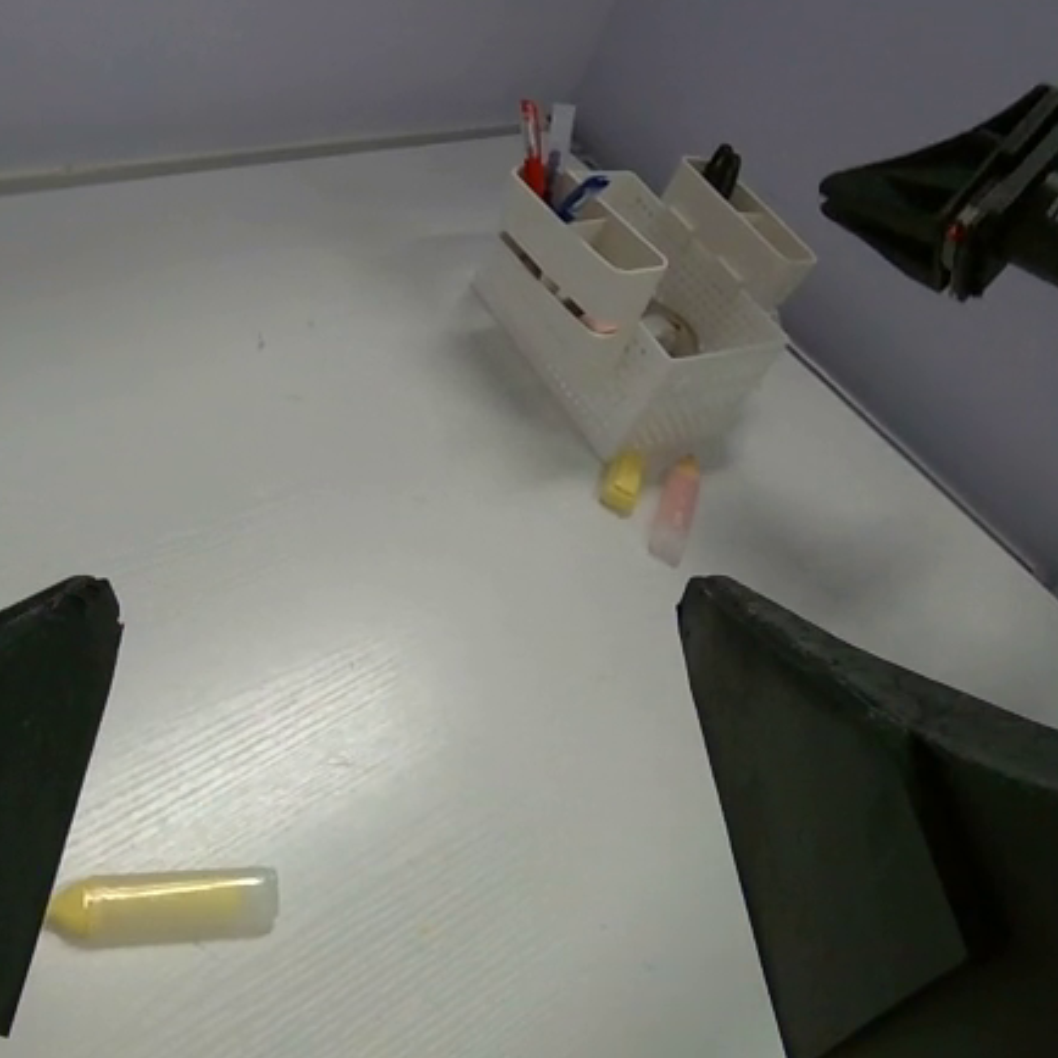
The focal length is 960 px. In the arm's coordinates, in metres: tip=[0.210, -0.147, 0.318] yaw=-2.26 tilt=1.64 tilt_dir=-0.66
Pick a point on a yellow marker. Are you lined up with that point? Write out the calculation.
Yellow marker: at (196, 903)
Where the gripper would land, going straight down: (189, 1052)
Gap right in the picture ≈ -0.007 m
Gap up in the picture ≈ 0.053 m
Picture right, in the arm's axes = (cos(yaw), sin(yaw)) = (cos(-2.26), sin(-2.26)) = (-0.636, -0.772)
Picture up, in the arm's axes = (-sin(yaw), cos(yaw)) = (0.772, -0.636)
Move = gap right · picture right + gap up · picture up = -0.007 · (-0.636, -0.772) + 0.053 · (0.772, -0.636) = (0.045, -0.028) m
Target = tip + move = (0.210, -0.147) + (0.045, -0.028) = (0.255, -0.175) m
Distance to move = √(0.045² + (-0.028)²) = 0.053 m
Lined up (within 0.02 m)? 0.053 ≥ 0.02, so no
